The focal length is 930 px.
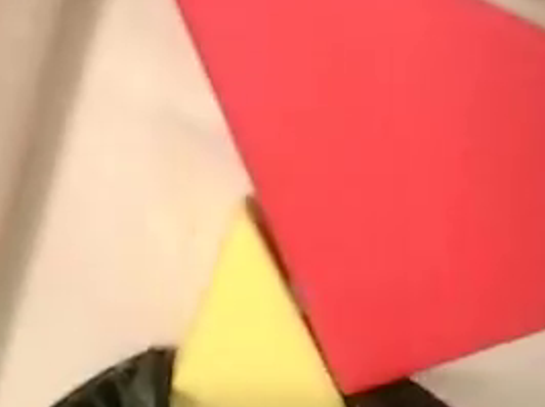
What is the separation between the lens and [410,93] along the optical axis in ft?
0.342

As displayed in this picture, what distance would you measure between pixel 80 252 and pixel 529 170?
5.5 cm

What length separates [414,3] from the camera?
0.100m

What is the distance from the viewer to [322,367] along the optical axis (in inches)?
4.59

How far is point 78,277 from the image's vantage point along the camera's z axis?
118 millimetres

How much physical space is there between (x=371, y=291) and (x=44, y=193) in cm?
4.2

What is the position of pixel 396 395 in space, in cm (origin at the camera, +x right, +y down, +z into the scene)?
(1.6, 2.4, 11.7)

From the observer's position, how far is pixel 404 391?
118 millimetres

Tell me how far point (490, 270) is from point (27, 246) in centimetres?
5.7

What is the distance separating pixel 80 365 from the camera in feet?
0.403

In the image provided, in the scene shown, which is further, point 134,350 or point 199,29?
point 134,350

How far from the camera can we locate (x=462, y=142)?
10.7cm

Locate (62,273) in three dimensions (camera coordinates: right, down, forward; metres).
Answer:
(-0.027, 0.009, 0.117)

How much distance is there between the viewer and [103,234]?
11.5cm

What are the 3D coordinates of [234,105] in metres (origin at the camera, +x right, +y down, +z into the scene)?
(-0.004, -0.011, 0.104)

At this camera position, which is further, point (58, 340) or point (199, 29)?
point (58, 340)

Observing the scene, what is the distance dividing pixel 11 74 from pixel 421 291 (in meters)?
0.054

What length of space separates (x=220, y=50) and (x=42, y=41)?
0.019 metres

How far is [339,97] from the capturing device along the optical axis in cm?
10.4

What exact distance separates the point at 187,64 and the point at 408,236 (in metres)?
0.033
